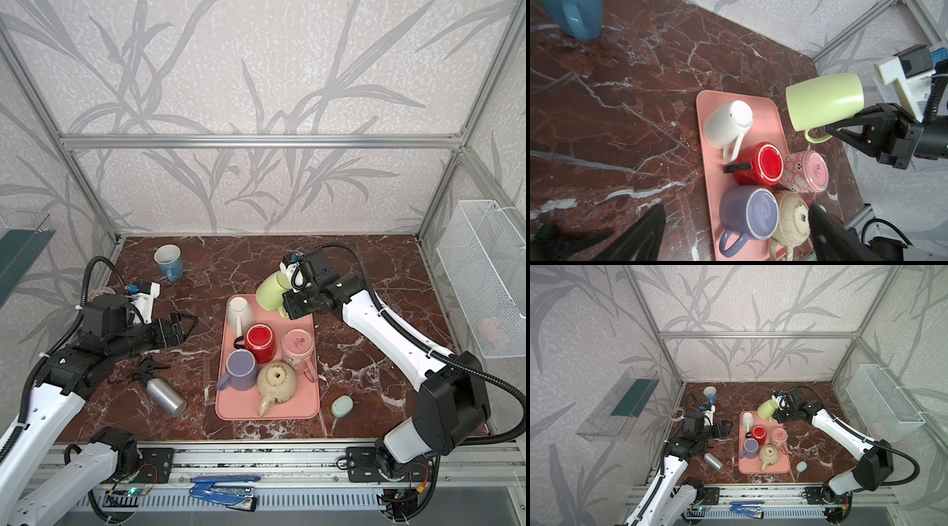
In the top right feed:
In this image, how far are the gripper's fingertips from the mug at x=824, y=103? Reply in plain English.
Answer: The distance separating the mug at x=824, y=103 from the fingertips is 215mm.
